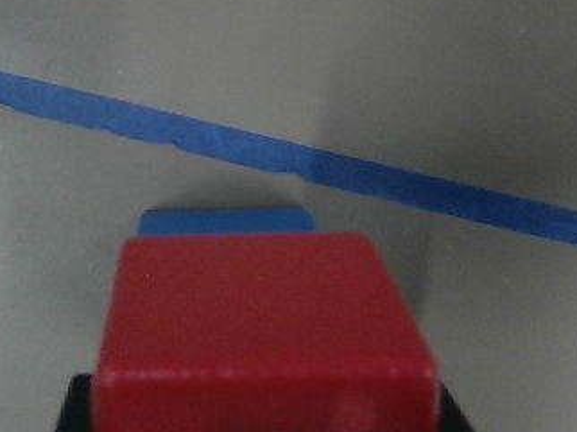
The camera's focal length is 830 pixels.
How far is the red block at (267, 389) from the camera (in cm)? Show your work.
True size ≈ 5.3 cm
Endpoints: (94, 389), (438, 389)
Size in pixels = 438 - 94 = 344 px
Depth = focal length · true size / size in pixels = 830 · 5.3 / 344 = 12.8 cm
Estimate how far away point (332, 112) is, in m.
0.232
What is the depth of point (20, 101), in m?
0.232
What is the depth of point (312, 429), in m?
0.127
